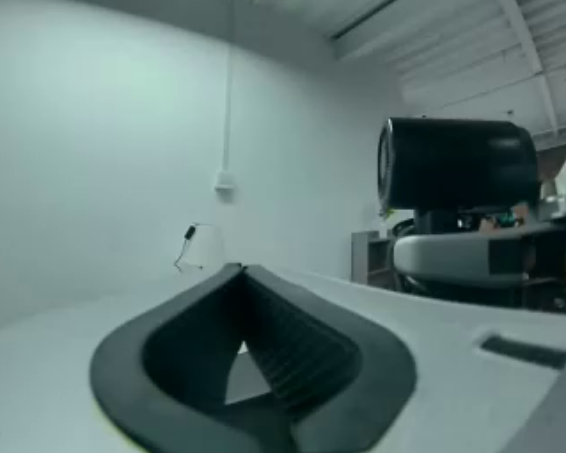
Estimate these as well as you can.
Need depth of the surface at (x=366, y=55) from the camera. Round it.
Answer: ~221 cm
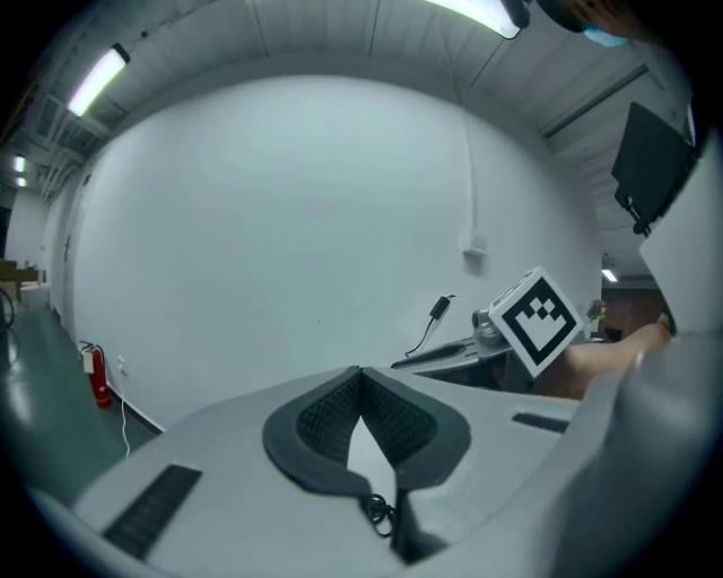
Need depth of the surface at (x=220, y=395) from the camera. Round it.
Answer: ~51 cm
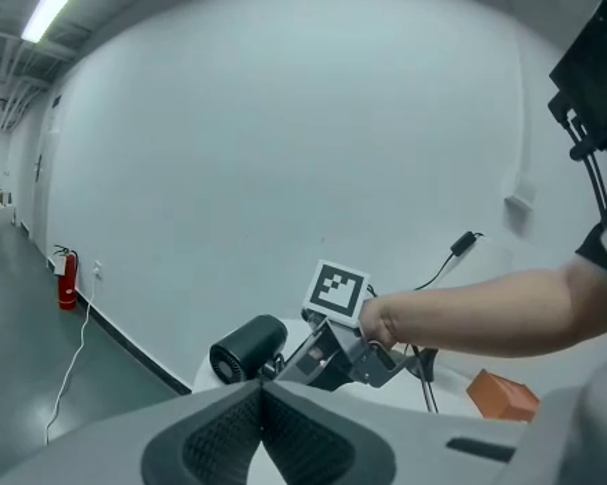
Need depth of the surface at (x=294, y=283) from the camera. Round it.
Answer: ~66 cm
